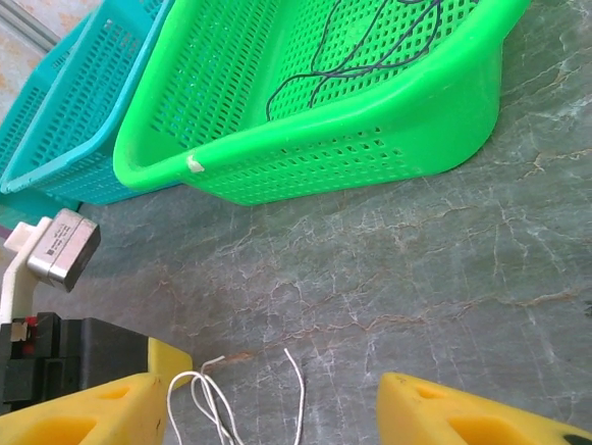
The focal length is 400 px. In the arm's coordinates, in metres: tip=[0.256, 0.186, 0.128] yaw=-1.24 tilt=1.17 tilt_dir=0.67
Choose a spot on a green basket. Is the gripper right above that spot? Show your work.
Green basket: pixel (414, 119)
Spot straight below the gripper: (442, 443)
Error right in the picture: about 0.039 m, ignoring height (the point only appears left of the landing spot because of the viewpoint)
Error up in the picture: about 0.111 m
Picture right, in the arm's axes = (cos(yaw), sin(yaw)) = (cos(-1.24), sin(-1.24)) = (0.325, -0.946)
Picture up, in the arm's axes = (-sin(yaw), cos(yaw)) = (0.946, 0.325)
Move = error right * picture right + error up * picture up = 0.039 * (0.325, -0.946) + 0.111 * (0.946, 0.325) = (0.118, -0.001) m
New position = tip + move = (0.256, 0.186) + (0.118, -0.001) = (0.374, 0.185) m
Length of the move = sqrt(0.118^2 + (-0.001)^2) = 0.118 m
Lined up (within 0.02 m)? 0.118 >= 0.02, so no
